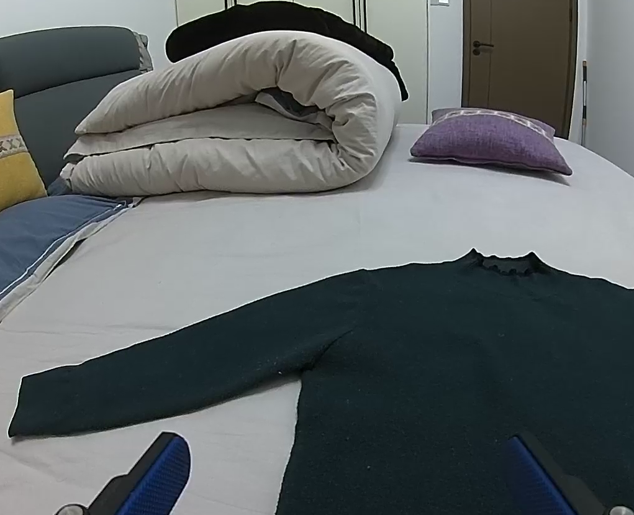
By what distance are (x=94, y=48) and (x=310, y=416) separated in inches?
67.20

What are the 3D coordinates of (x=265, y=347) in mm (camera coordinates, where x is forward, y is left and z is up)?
(381, 54, -91)

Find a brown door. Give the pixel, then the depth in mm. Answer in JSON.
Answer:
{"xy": [517, 17], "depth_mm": 2150}

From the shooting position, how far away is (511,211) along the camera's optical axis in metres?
0.672

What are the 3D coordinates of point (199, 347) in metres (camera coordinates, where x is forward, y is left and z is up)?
(0.394, 0.131, -0.095)

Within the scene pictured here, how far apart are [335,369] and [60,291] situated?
53.0 cm

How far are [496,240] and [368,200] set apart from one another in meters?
0.263

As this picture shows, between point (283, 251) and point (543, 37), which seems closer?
point (283, 251)

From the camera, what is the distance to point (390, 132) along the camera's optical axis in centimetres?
82.7

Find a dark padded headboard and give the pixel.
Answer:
(52,61)

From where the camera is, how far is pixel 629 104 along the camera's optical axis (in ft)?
5.432

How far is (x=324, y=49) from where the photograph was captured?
68.7 cm

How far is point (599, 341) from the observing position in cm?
33.0

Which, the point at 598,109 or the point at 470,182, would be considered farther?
the point at 598,109

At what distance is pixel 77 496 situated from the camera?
23.7cm

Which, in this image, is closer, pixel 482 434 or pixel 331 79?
pixel 482 434

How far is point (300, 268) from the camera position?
1.752ft

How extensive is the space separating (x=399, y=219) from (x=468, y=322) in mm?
300

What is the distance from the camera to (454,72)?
8.258 ft
